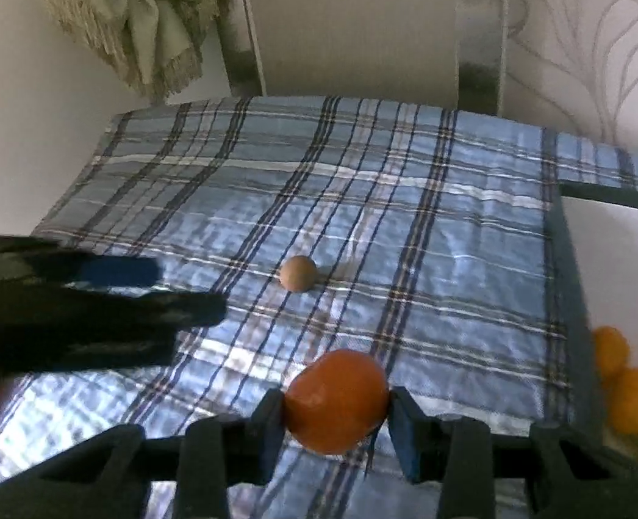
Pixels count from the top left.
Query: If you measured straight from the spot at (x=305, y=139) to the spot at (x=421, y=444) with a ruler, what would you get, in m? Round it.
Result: ~0.42 m
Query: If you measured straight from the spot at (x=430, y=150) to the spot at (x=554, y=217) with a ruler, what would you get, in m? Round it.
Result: ~0.15 m
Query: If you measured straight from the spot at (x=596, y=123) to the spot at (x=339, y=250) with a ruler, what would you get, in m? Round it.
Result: ~0.44 m
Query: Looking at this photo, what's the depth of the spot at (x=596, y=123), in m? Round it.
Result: About 0.52 m.
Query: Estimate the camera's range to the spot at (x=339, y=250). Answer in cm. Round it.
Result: That's 34 cm.
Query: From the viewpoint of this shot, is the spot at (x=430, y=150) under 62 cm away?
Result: yes
